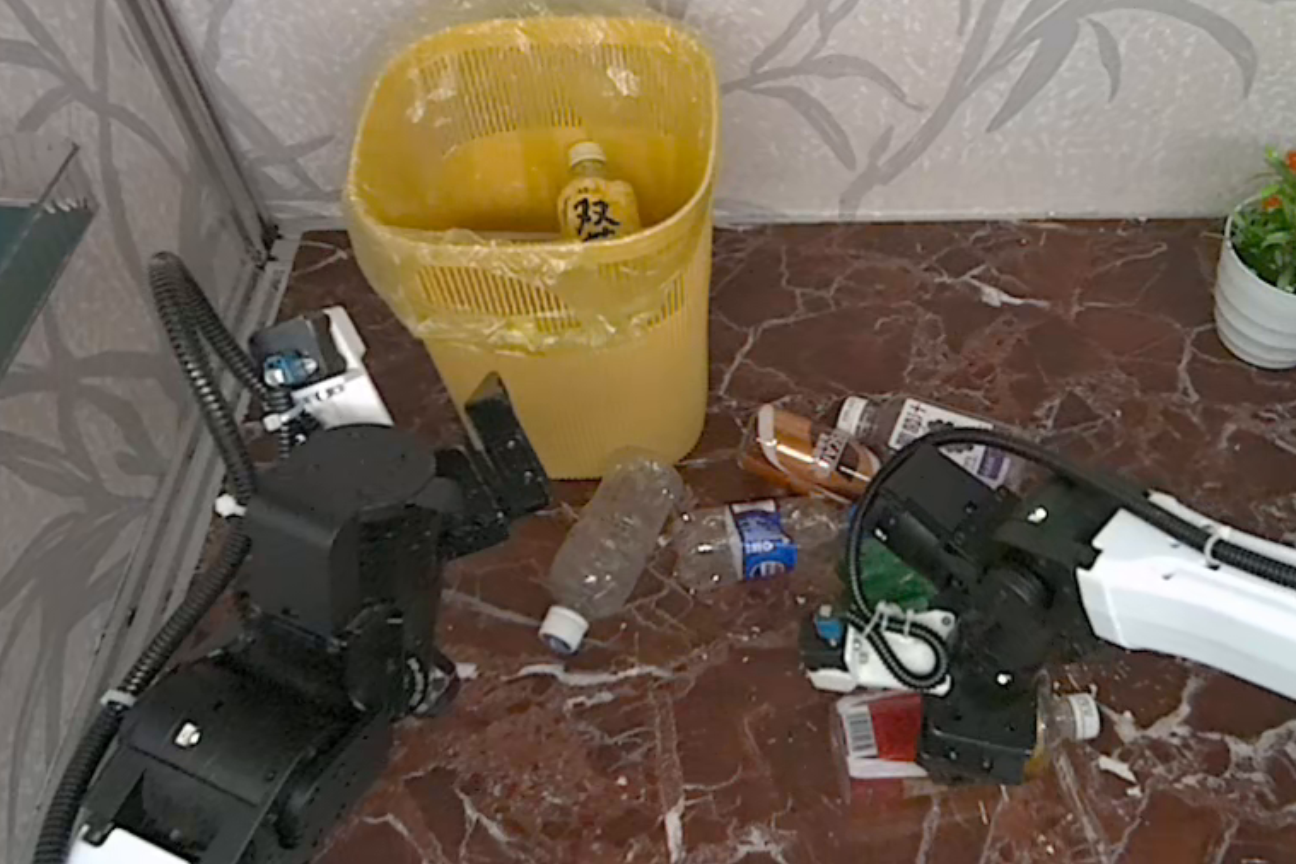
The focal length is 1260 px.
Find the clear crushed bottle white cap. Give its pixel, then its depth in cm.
(615, 543), 95.1 cm
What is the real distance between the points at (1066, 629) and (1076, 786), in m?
0.320
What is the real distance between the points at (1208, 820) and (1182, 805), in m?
0.020
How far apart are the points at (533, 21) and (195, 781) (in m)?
0.644
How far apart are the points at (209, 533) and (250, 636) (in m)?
0.586
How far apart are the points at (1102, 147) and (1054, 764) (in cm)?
59.2
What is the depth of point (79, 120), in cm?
99.4
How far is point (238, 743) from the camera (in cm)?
46.4
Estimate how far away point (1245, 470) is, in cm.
106.6
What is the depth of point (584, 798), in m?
0.880
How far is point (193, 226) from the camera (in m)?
1.181
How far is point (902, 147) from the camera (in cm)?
121.4
